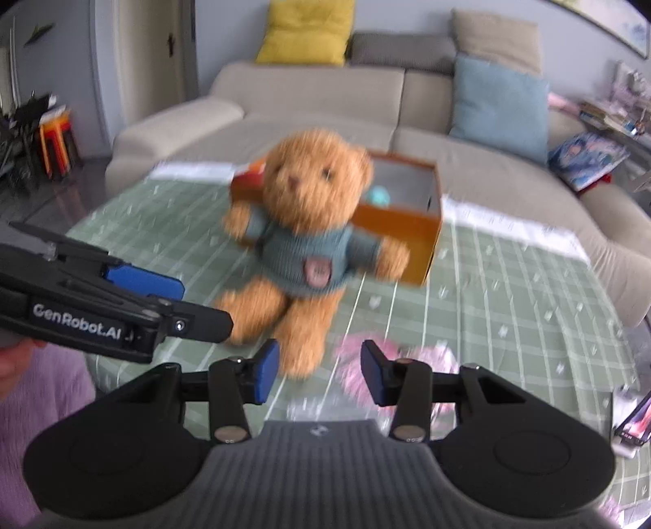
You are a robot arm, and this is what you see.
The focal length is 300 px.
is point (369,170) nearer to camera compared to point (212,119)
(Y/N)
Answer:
Y
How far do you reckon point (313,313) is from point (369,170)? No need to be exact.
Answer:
around 17 centimeters
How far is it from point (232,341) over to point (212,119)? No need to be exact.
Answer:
around 116 centimeters
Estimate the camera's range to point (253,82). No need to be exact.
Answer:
around 125 centimeters
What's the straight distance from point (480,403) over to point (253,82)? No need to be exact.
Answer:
around 157 centimeters
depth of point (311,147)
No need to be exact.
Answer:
around 29 centimeters
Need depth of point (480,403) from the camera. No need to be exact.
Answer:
around 6 centimeters
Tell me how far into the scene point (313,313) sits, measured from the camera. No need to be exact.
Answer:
around 34 centimeters
